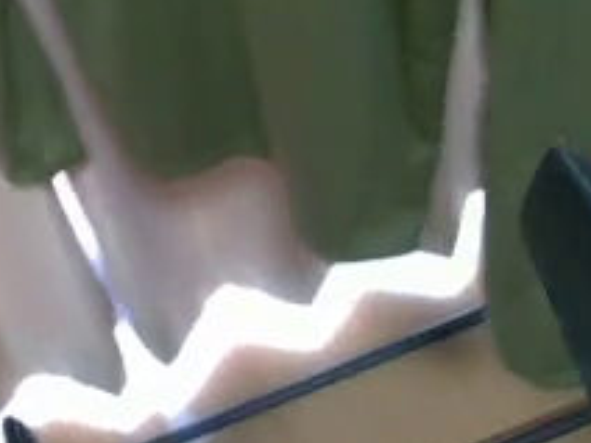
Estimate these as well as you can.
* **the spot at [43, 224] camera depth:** 899 mm
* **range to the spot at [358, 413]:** 1052 mm
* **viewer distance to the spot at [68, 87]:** 773 mm
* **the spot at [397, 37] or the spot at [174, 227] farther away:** the spot at [174, 227]
